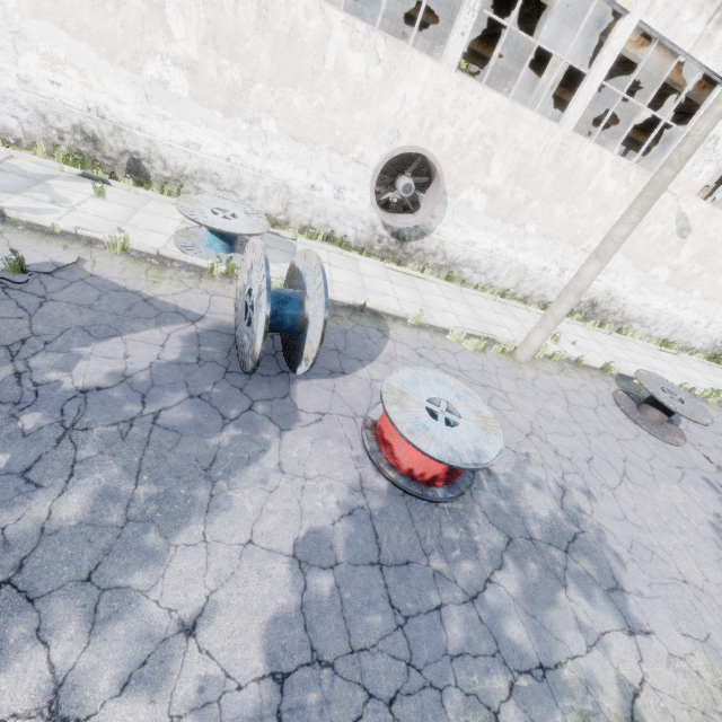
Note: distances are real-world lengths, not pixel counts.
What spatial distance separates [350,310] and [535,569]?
20.7 feet

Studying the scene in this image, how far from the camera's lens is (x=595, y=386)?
10.7m

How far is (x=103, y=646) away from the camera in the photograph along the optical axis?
3010 mm

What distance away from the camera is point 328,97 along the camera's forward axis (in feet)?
31.2

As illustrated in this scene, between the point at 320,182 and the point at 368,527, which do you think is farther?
the point at 320,182

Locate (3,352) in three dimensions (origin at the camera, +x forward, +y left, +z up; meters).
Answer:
(4.75, 4.70, 0.11)

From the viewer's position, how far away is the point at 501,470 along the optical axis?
641 cm

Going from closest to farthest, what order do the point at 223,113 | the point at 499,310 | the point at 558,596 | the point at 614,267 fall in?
the point at 558,596, the point at 223,113, the point at 499,310, the point at 614,267

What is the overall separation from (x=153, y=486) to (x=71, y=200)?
7.80 metres

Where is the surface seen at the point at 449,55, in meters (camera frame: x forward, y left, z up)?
(9.27, -2.27, 7.83)

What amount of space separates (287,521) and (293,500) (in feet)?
0.97

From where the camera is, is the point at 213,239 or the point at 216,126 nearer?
the point at 213,239

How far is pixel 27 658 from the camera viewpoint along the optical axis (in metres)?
2.82

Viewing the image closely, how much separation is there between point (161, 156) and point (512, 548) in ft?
40.0

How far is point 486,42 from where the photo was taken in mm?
23516

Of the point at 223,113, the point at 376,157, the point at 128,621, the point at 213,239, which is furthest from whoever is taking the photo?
the point at 376,157

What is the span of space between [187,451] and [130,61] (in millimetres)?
9750

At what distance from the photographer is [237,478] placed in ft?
14.9

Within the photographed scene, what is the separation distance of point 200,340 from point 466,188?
31.2 ft

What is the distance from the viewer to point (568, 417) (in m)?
8.69

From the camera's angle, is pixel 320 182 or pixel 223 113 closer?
pixel 223 113

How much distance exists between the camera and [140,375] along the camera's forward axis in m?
5.24

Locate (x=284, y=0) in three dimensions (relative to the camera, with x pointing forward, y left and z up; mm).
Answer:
(8258, 1742, 8245)
